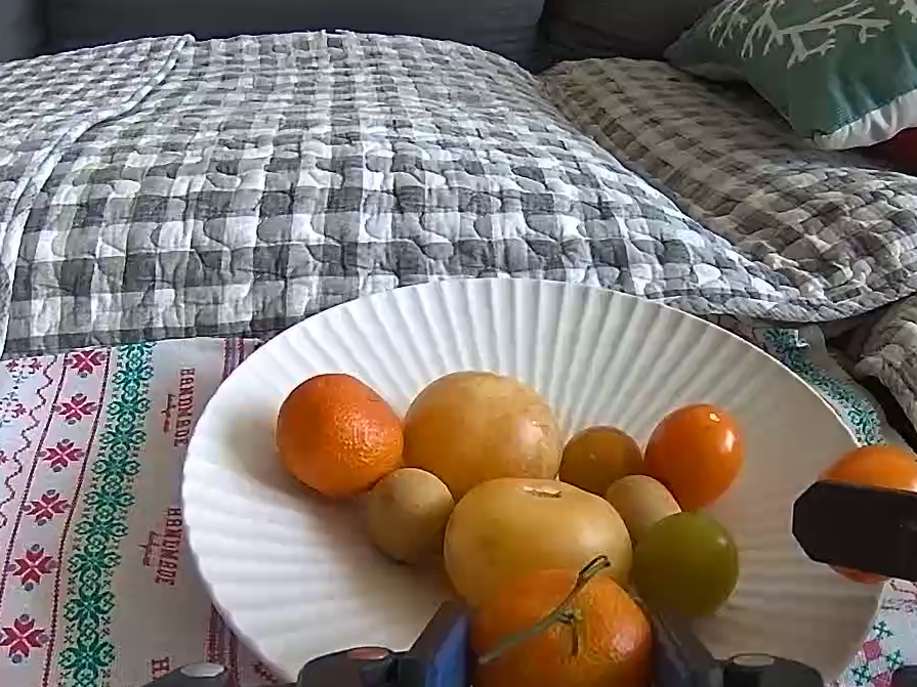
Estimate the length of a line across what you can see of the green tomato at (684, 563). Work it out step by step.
Real size ≈ 2.9 cm
Endpoints: (633, 557), (738, 570)
Apparent size = √((738 - 633)² + (570 - 557)²) = 106 px
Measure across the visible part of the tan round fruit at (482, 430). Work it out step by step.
Real size ≈ 4.6 cm
Endpoints: (404, 449), (552, 413)
Apparent size = √((552 - 404)² + (449 - 413)²) = 152 px
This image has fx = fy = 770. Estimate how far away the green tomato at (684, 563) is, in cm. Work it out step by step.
Depth = focal length × real size / apparent size = 770 × 2.9 / 106 = 21.1 cm
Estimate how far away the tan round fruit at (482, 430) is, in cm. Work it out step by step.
Depth = focal length × real size / apparent size = 770 × 4.6 / 152 = 23.3 cm
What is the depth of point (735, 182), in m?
0.46
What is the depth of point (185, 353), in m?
0.29
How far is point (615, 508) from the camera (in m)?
0.23
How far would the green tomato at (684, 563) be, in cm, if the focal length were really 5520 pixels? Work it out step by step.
Depth = focal length × real size / apparent size = 5520 × 2.9 / 106 = 151.0 cm
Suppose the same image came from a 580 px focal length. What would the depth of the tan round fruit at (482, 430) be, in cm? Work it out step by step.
Depth = focal length × real size / apparent size = 580 × 4.6 / 152 = 17.6 cm
